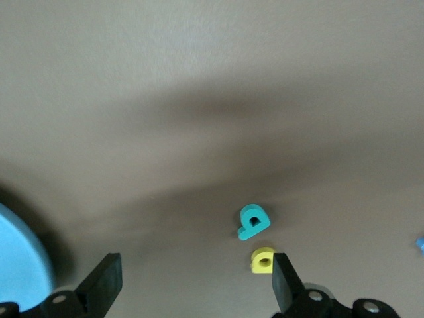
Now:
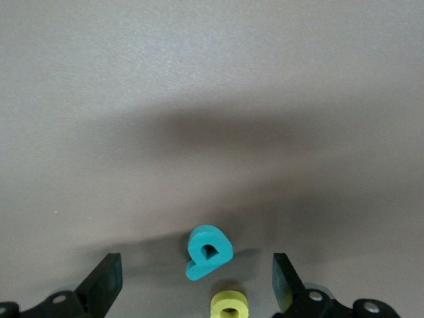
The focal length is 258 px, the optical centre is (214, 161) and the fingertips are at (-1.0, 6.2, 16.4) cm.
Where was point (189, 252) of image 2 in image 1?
[241, 221]
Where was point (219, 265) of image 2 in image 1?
[261, 230]
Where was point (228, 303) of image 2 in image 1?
[264, 255]
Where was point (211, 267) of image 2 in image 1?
[256, 231]
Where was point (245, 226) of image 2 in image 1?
[277, 200]
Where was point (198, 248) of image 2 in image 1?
[247, 219]
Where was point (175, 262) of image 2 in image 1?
[229, 228]
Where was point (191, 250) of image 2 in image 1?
[242, 220]
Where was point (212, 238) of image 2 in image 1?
[257, 213]
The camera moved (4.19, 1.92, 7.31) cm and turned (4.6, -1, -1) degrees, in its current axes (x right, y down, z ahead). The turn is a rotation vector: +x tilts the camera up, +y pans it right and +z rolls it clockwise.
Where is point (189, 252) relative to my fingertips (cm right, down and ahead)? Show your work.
Same point in image 1: (241, 221)
Lens distortion: small
Corrected for the turn = (241, 221) rotated by (-4.6, 1, 1) degrees = (245, 244)
Shift in x = 245 - 189 = 56 px
Pixels from centre = 245 - 214 = 31 px
Depth = (focal length × move right - pixels from centre × move ahead) / shift = (258 × 4.19 - 31 × 7.31) / 56 = (1081.02 - 226.61) / 56 = 854.41 / 56 = 15.3 cm
Right of the camera = (x - centre x) × depth / focal length = (189 - 214) × 15.3 / 258 = -1.5 cm
Down from the camera = (y - centre y) × depth / focal length = (252 - 161) × 15.3 / 258 = 5.4 cm
From the fingertips = (right, down, depth) - fingertips = (-1.5, 5.4, 15.3) - (-1.0, 6.2, 16.4) = (-0.5, -0.8, -1.1) cm
Between the fingers? yes
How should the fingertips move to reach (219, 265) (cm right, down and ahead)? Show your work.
Same point in image 1: (261, 230)
Lens distortion: small
Corrected for the turn = (261, 230) rotated by (-4.6, 1, 1) degrees = (265, 254)
Shift in x = 265 - 219 = 46 px
Pixels from centre = 265 - 214 = 51 px
Depth = (focal length × move right - pixels from centre × move ahead) / shift = (258 × 4.19 - 51 × 7.31) / 46 = (1081.02 - 372.81) / 46 = 708.21 / 46 = 15.4 cm
Right of the camera = (x - centre x) × depth / focal length = (219 - 214) × 15.4 / 258 = 0.3 cm
Down from the camera = (y - centre y) × depth / focal length = (265 - 161) × 15.4 / 258 = 6.2 cm
From the fingertips = (right, down, depth) - fingertips = (0.3, 6.2, 15.4) - (-1.0, 6.2, 16.4) = (1.3, 0.0, -1.0) cm
Between the fingers? yes
